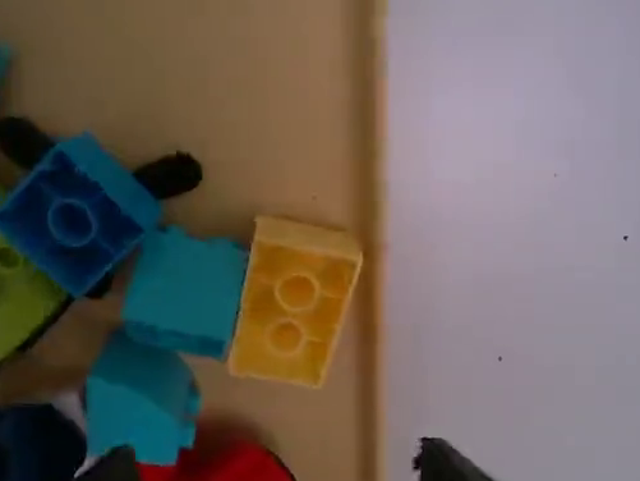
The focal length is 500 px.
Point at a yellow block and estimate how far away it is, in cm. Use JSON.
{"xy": [294, 302], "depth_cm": 15.1}
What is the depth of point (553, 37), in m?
0.143
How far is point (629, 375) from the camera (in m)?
0.194
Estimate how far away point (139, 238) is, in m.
0.139
